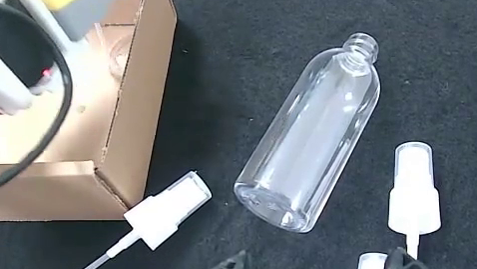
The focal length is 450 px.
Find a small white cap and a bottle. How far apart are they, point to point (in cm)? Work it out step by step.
Small white cap: pixel (156, 218), depth: about 21.6 cm
Bottle: pixel (286, 181), depth: about 20.0 cm
Gap in the image plane: about 6.4 cm
Depth gap = 21.6 - 20.0 = 1.6 cm
Straight-line distance = sqrt(gap in the image plane^2 + depth gap^2) = sqrt(6.4^2 + 1.6^2) = 6.6 cm
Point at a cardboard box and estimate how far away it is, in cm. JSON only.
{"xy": [89, 176], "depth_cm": 19.7}
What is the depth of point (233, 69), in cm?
26.3
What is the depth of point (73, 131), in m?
0.260
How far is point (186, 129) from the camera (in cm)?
25.1
